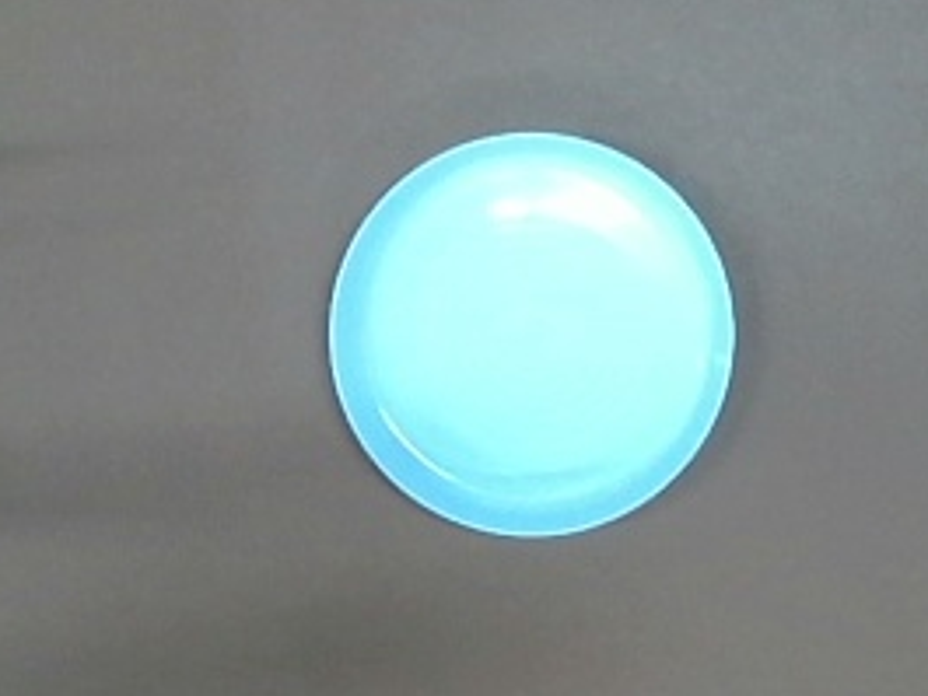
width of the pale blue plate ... 18 cm.
